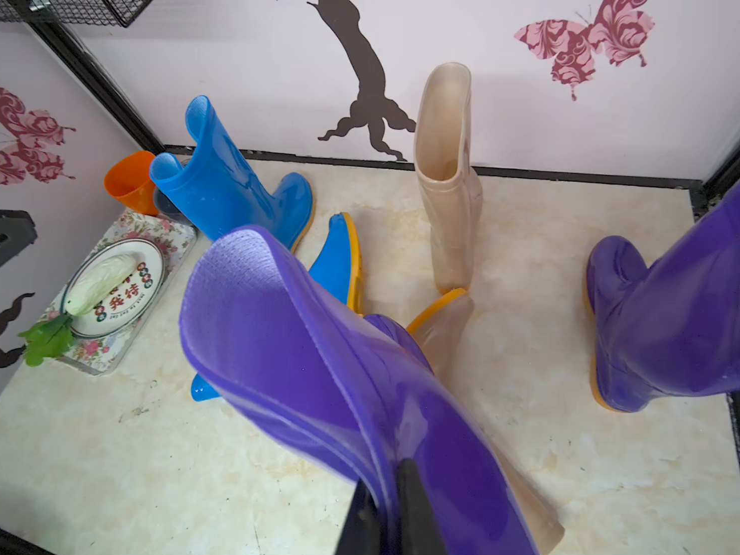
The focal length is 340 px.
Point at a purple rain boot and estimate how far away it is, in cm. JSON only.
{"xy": [715, 320], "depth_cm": 24.0}
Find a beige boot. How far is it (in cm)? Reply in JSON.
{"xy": [451, 191], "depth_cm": 31.5}
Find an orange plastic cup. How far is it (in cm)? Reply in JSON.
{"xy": [130, 184], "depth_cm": 72.1}
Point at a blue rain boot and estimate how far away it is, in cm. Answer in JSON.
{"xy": [213, 189], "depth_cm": 40.3}
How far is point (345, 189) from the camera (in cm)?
68.2
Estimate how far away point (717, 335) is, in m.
0.235
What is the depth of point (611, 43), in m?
0.478
